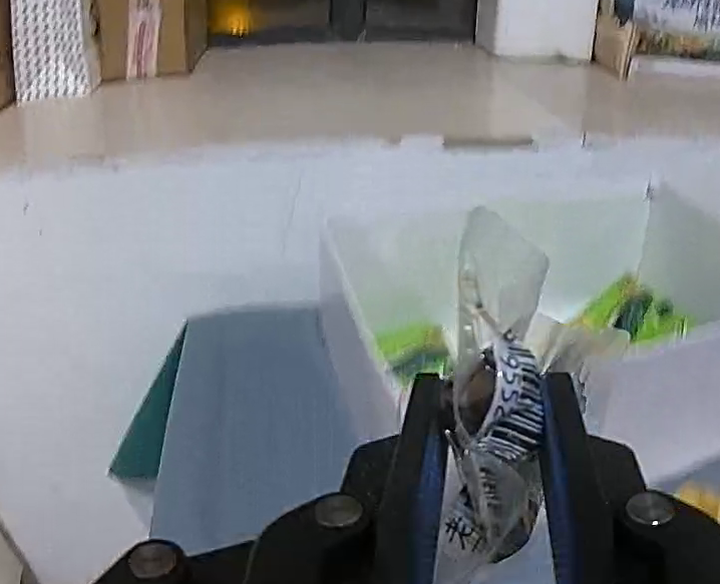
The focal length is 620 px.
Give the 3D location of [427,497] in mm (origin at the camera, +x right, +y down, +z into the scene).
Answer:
(9, 29, 84)

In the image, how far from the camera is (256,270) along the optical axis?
0.57 m

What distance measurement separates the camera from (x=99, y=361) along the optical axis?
60.5cm

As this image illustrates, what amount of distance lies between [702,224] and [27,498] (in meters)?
0.84

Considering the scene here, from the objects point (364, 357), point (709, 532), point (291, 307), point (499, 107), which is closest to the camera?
point (709, 532)

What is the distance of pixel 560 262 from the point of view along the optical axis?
48.9cm

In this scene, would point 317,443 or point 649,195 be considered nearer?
point 317,443

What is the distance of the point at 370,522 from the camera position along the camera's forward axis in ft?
0.25

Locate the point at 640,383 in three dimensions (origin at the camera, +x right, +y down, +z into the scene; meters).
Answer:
(0.138, 0.048, 0.284)

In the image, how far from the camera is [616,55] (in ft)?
2.64

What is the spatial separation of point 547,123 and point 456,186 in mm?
125

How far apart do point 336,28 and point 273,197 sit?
58.1cm

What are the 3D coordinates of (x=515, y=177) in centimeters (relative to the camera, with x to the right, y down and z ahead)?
(14.5, -10.7, 55.7)

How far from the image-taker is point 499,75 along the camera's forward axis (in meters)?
0.77

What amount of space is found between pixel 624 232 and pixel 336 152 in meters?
0.26

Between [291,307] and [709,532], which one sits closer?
[709,532]

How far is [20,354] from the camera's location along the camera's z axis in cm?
59.3

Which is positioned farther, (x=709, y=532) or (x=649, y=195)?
(x=649, y=195)

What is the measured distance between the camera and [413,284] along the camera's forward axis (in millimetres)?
470

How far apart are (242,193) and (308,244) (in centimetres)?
7.7

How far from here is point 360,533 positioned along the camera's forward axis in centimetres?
7.5

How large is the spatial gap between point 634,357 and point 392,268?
220 mm

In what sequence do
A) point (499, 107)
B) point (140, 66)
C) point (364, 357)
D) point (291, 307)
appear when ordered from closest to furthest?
point (364, 357) < point (291, 307) < point (499, 107) < point (140, 66)
